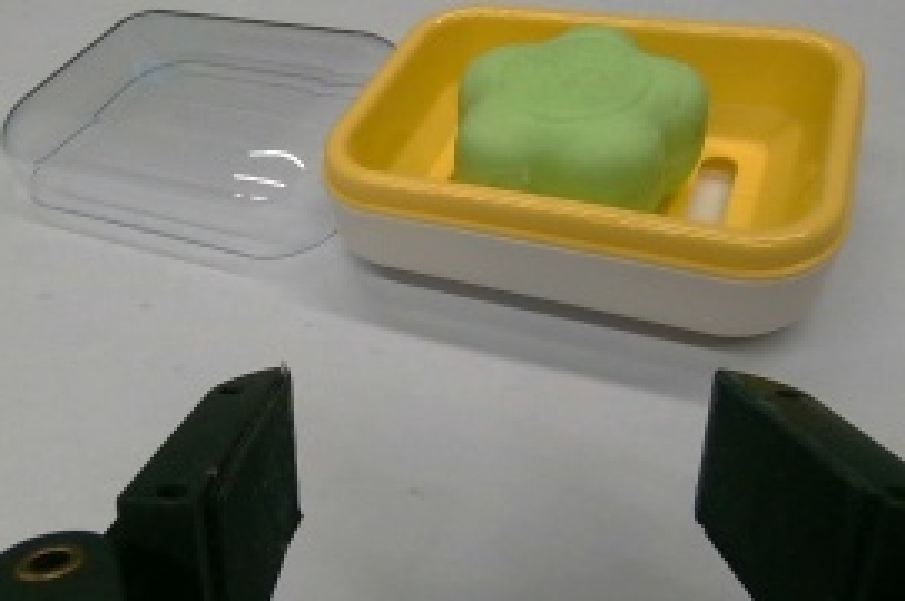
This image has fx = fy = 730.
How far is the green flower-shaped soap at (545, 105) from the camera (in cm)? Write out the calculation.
Actual span ≈ 6.3 cm
Edges: (459, 91), (702, 132)
Span in the image = √((702 − 459)² + (132 − 91)²) = 246 px
Distance = focal length × actual span ÷ span in the image = 730 × 6.3 ÷ 246 = 18.7 cm
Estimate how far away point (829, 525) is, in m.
0.075
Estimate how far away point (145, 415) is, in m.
0.193
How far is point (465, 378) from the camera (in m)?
0.186
